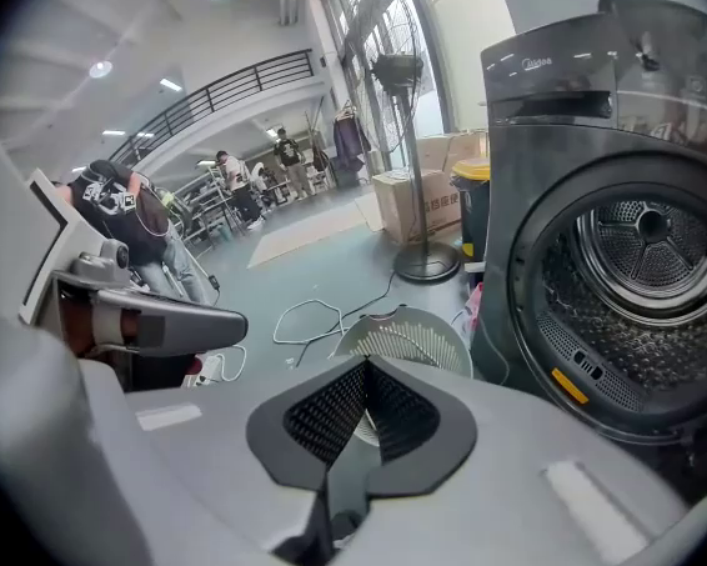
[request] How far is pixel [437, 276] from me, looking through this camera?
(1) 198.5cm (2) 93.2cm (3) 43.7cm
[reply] 2
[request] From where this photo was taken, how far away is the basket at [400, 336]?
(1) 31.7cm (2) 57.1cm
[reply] 2
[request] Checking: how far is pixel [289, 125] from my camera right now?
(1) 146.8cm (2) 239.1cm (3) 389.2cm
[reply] 3
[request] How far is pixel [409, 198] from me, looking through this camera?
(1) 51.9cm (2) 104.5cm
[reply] 2
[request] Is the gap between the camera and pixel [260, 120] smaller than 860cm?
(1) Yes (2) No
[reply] 1
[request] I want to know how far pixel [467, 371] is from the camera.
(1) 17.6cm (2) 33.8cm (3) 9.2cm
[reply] 2
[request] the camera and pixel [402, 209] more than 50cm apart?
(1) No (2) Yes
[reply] 2
